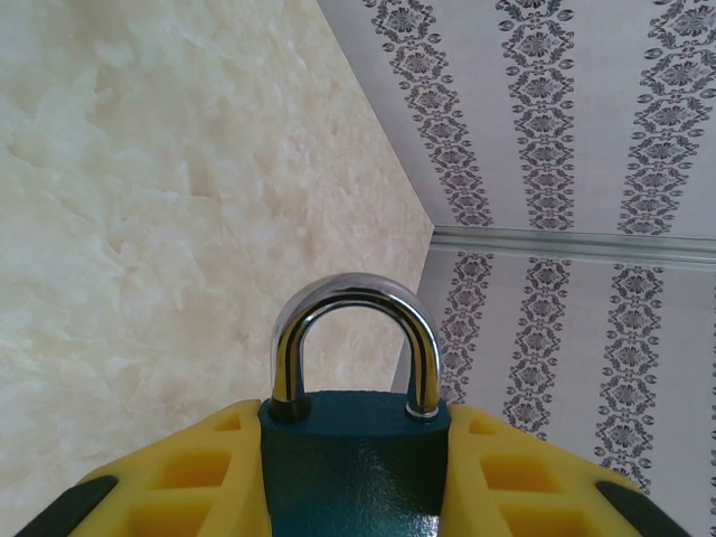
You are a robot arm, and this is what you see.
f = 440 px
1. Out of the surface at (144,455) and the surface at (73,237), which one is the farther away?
surface at (73,237)
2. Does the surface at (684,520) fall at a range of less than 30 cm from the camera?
no
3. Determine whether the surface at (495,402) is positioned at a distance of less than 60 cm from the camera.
no
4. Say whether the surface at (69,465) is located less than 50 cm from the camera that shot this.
yes
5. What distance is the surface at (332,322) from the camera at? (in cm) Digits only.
54.9
